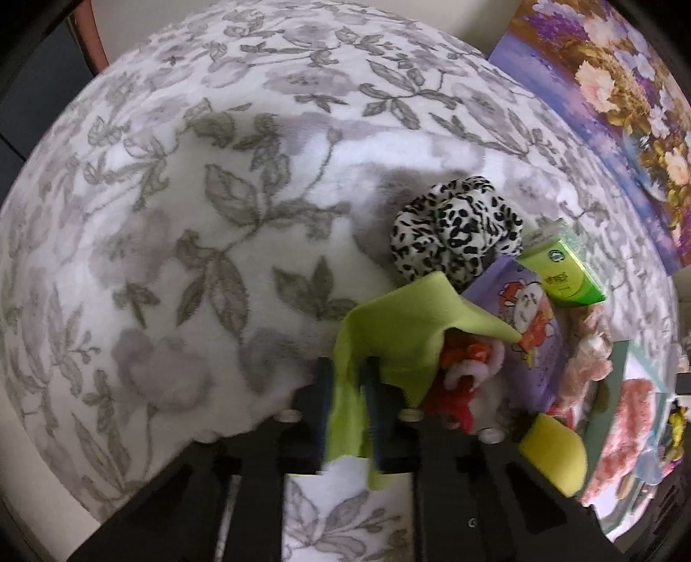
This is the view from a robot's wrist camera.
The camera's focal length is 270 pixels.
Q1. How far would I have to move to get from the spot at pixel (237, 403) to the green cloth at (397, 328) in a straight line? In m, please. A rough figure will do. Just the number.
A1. 0.08

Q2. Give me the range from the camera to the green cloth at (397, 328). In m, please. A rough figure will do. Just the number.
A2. 0.10

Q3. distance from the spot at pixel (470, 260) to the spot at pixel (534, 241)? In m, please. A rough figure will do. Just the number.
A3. 0.07

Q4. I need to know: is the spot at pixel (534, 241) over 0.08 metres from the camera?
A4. yes

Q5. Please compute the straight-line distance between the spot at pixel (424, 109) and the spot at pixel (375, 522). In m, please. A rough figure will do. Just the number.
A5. 0.29

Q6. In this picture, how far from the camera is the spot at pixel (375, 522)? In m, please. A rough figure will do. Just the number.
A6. 0.11

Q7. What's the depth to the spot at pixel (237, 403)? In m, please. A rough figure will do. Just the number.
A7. 0.12

